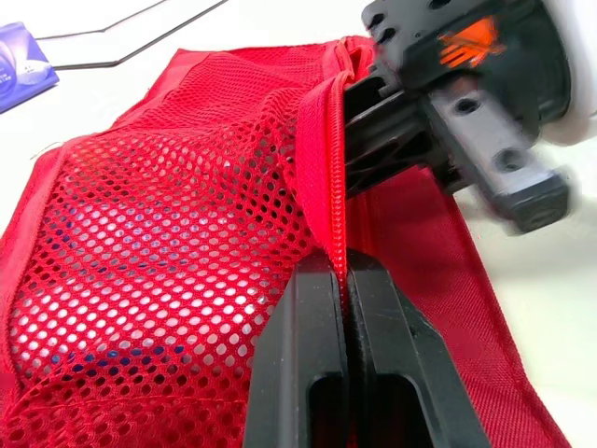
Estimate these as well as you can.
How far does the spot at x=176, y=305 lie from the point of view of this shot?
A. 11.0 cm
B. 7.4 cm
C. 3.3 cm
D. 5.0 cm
A. 11.0 cm
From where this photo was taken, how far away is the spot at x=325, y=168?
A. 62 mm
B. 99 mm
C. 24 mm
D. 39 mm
B. 99 mm
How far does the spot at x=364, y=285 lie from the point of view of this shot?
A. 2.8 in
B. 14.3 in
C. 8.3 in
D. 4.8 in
A. 2.8 in
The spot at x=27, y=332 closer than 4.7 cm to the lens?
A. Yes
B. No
B. No
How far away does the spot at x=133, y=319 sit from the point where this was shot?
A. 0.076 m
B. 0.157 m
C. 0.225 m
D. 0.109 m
D. 0.109 m
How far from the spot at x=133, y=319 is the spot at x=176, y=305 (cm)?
1.4 cm
